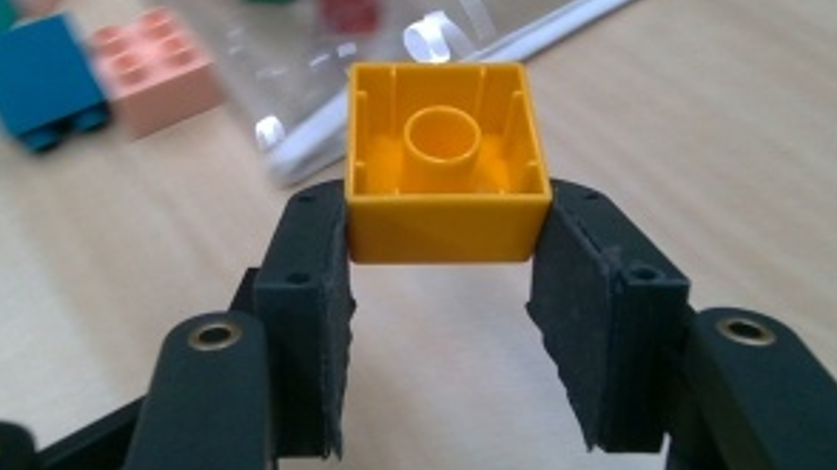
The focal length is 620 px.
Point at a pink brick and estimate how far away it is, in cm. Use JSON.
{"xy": [152, 61], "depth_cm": 19.4}
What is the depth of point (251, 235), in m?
0.18
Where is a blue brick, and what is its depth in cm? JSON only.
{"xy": [29, 66], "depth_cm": 18.9}
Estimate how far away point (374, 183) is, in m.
0.10
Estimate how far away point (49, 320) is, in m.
0.16
